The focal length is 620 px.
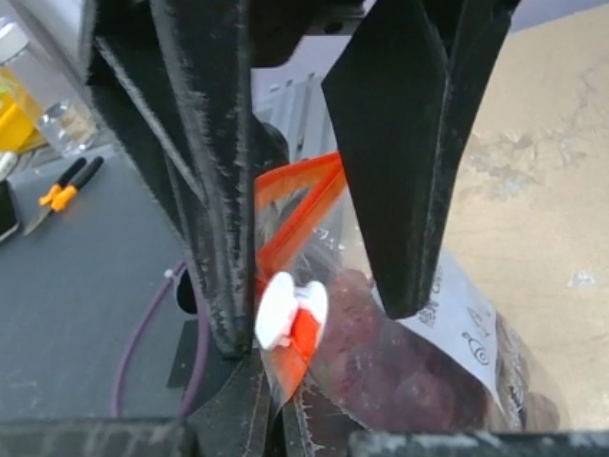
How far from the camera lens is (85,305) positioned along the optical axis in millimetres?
626

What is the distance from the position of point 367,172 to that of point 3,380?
554mm

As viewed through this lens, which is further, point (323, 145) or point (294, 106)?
point (294, 106)

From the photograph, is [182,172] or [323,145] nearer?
[182,172]

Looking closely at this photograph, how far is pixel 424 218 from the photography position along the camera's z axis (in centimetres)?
14.8

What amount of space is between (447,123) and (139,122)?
75 mm

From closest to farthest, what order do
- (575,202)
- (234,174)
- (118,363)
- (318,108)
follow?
(234,174)
(575,202)
(118,363)
(318,108)

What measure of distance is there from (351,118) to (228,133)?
6.1cm

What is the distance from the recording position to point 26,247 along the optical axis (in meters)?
0.756

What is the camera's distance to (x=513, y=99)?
58.6 centimetres

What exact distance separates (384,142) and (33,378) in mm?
529

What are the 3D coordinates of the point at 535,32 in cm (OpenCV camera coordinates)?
(24.1, -20.5, 64.7)

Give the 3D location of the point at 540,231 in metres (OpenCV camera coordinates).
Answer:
(0.176, 0.002, 0.470)

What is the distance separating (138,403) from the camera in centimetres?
50.7

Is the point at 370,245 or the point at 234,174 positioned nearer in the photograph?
the point at 234,174

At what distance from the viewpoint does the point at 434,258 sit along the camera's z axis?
15.4 centimetres

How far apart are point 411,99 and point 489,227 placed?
1.208 ft

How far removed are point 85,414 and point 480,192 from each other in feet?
1.246

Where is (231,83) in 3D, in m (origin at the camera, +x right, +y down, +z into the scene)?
(-0.013, -0.027, 0.113)

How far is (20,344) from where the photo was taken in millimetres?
624

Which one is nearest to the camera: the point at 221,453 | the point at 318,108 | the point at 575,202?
the point at 221,453

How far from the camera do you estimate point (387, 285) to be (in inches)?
6.44

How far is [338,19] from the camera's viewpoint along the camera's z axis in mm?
177
